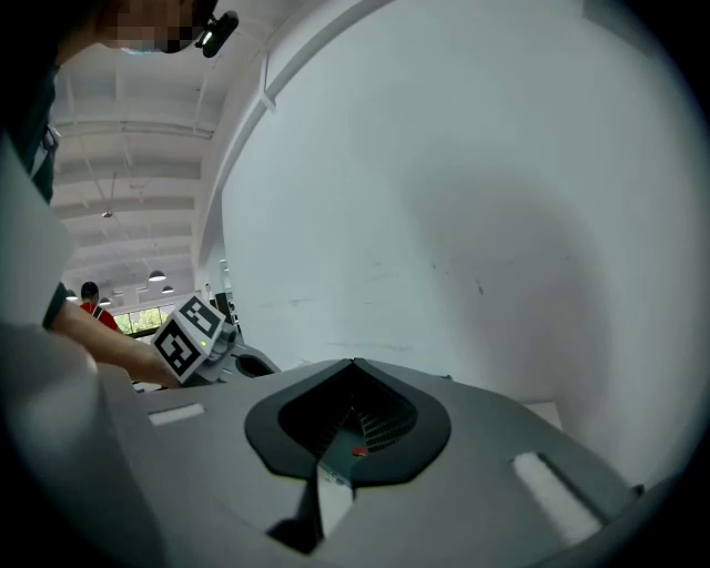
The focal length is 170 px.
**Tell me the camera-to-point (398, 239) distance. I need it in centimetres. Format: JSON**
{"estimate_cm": 34.4}

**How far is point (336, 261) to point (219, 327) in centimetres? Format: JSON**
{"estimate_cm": 32.2}

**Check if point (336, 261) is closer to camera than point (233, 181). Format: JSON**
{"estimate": true}

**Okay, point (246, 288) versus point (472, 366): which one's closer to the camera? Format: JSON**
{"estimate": "point (472, 366)"}

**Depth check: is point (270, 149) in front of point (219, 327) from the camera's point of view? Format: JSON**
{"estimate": false}

